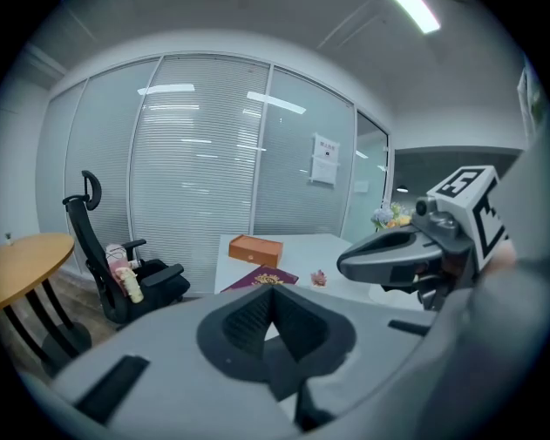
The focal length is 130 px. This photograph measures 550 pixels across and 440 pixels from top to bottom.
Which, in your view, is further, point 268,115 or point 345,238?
point 345,238

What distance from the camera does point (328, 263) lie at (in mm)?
652

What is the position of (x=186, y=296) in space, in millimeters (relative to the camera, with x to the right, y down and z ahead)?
(-890, 775, 1061)

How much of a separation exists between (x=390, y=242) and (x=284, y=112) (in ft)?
4.459

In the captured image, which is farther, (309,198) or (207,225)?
(309,198)

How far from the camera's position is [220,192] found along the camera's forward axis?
3.322 feet

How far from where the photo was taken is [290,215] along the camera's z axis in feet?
4.127

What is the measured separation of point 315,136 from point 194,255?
63.51 inches

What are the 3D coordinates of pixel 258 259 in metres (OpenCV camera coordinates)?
(-0.074, 0.177, 0.576)

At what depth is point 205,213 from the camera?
1004 millimetres

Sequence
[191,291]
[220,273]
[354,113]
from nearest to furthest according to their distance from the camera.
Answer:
[220,273], [191,291], [354,113]

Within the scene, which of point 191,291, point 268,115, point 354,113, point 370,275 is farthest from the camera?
point 354,113

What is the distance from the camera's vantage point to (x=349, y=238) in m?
1.665

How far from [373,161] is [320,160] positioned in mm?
1098

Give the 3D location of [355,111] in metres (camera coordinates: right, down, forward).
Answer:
(1.024, -1.386, 1.230)

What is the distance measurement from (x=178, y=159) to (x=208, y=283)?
1.138 meters

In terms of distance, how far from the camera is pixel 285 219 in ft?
4.096

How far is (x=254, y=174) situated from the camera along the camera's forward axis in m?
1.067

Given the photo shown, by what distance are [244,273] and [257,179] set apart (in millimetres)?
800

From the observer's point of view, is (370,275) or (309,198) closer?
(370,275)

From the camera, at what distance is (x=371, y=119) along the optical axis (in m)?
1.379

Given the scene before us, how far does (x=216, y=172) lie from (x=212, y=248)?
650 millimetres

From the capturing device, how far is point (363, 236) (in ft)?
5.841
